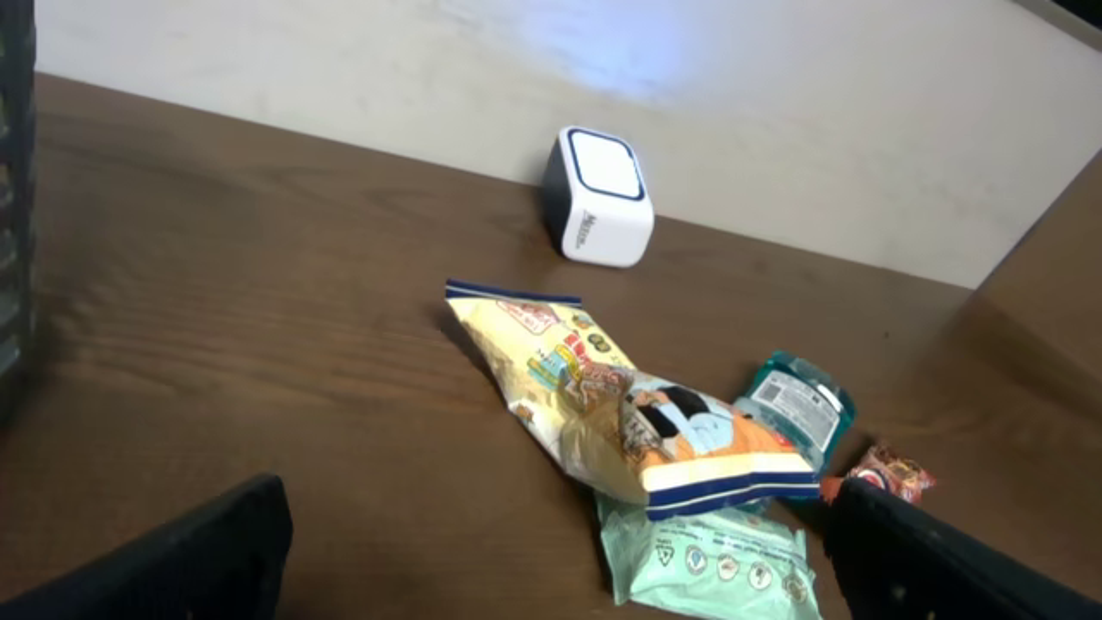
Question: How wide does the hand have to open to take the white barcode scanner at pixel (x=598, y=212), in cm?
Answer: It measures about 10.4 cm.

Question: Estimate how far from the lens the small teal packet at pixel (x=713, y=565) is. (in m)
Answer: About 0.262 m.

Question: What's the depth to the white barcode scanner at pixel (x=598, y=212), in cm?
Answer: 49.0 cm from the camera.

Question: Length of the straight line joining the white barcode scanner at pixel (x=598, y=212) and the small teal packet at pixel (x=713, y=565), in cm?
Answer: Looks like 30.9 cm.

